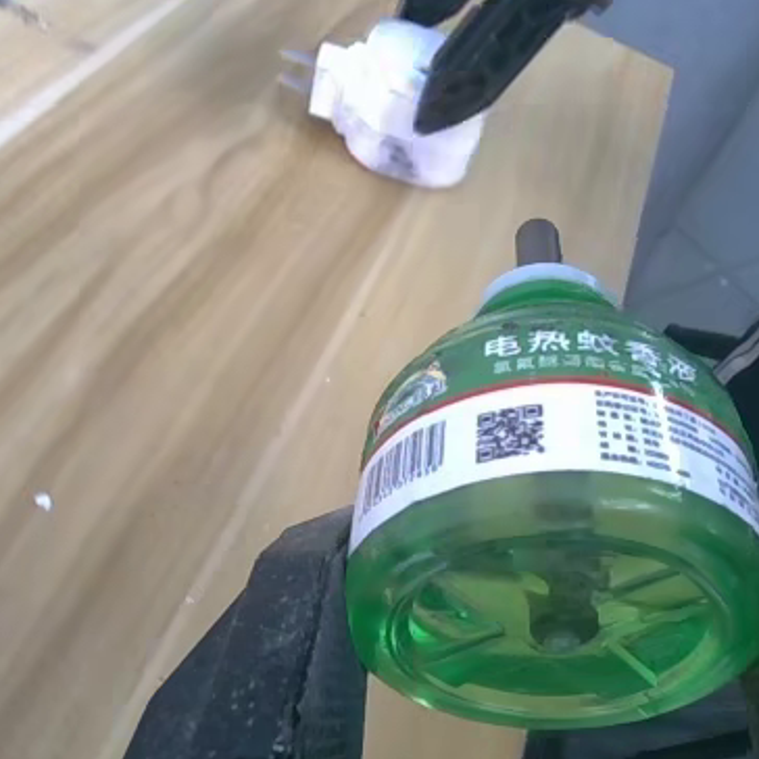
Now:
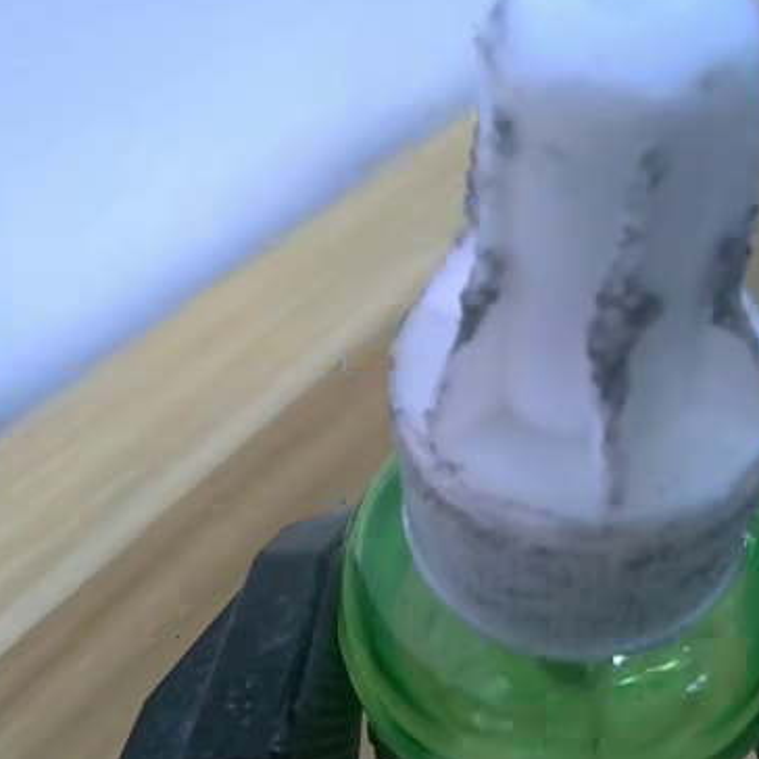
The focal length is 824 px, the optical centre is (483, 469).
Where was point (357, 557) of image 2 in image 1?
moved
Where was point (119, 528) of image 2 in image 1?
out of view
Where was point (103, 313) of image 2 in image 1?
out of view
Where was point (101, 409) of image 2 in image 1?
out of view
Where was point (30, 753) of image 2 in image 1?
out of view
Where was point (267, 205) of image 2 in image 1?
out of view
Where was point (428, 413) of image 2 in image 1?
moved
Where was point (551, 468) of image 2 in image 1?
out of view
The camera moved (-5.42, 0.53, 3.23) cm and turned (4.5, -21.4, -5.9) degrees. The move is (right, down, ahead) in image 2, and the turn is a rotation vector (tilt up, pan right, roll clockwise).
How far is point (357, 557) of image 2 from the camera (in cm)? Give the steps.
Same point in image 1: it moved, so can't triangulate
Depth by eye ≈ 7.0 cm
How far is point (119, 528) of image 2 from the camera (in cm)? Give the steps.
Same point in image 1: out of view, so can't triangulate
Depth by eye ≈ 20.7 cm
